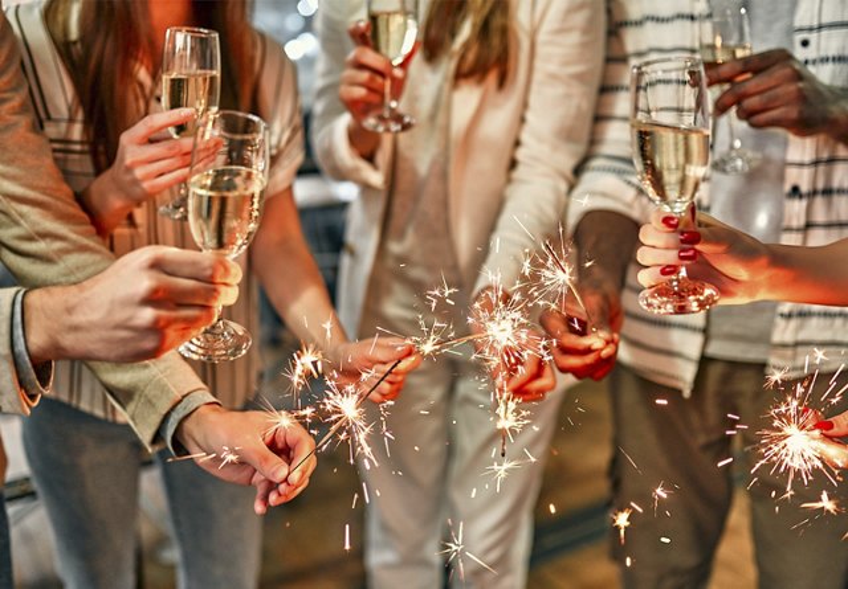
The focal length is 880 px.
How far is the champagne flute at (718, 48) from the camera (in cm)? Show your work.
Edge pixels: (722, 4), (739, 174)
Physical span: about 21.0 cm
Span in the image = sqrt((739 - 722)^2 + (174 - 4)^2) = 171 px
Depth = focal length * physical span / span in the image = 880 * 21.0 / 171 = 108.1 cm
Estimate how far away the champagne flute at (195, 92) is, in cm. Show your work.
Edge pixels: (184, 27), (183, 219)
Physical span: about 22.2 cm
Span in the image = sqrt((184 - 183)^2 + (219 - 27)^2) = 192 px
Depth = focal length * physical span / span in the image = 880 * 22.2 / 192 = 101.8 cm
